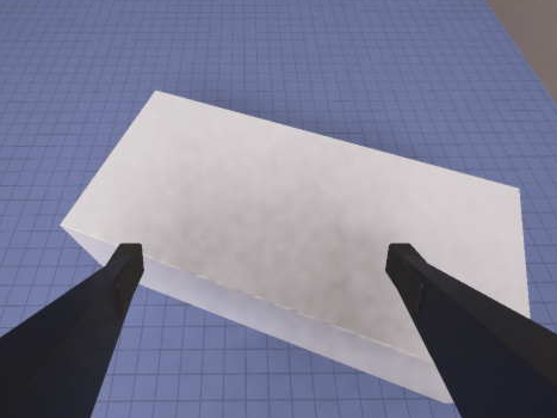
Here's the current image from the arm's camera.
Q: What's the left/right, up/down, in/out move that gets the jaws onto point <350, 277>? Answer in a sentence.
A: Travel 0.047 m to the right, 0.030 m down and 0.029 m forward.
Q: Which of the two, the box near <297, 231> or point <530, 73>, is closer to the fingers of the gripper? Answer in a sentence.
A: Closest is the box near <297, 231>.
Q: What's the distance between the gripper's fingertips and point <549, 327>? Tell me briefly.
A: approx 0.251 m
